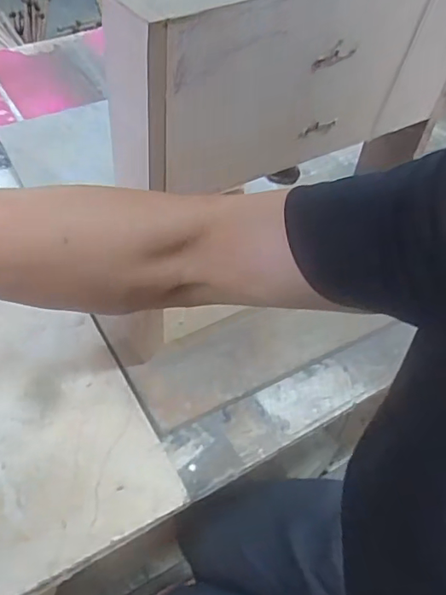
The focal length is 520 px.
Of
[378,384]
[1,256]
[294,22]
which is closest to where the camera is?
[1,256]

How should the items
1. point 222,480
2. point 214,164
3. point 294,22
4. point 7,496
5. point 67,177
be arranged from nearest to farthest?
point 294,22 < point 214,164 < point 7,496 < point 222,480 < point 67,177

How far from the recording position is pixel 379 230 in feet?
1.023

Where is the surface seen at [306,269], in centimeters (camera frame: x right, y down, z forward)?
(5.0, -1.8, 32.9)

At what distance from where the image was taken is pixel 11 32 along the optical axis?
1633 mm

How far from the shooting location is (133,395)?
643 millimetres

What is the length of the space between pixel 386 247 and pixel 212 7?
0.223 m

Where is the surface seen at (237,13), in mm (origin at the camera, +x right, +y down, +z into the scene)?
(10, -214, 390)

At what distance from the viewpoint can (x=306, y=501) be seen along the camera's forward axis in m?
0.697

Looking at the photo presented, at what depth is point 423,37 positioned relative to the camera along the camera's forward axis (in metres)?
0.524

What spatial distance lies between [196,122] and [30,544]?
0.446m

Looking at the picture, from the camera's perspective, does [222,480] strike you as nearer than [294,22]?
No

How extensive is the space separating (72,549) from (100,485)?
69 millimetres

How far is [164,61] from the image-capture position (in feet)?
1.278

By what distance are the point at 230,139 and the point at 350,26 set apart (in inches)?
5.45

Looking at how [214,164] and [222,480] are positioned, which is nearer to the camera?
[214,164]

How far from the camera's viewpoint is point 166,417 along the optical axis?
24.56 inches

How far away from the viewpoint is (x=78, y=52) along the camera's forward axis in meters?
1.175

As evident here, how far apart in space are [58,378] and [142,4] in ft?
1.476

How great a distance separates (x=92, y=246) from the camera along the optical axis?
1.089 feet

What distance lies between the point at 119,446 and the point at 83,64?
93.5 centimetres

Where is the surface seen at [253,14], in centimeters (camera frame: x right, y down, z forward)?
(2.2, -21.6, 39.9)

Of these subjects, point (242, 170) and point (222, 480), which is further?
point (222, 480)
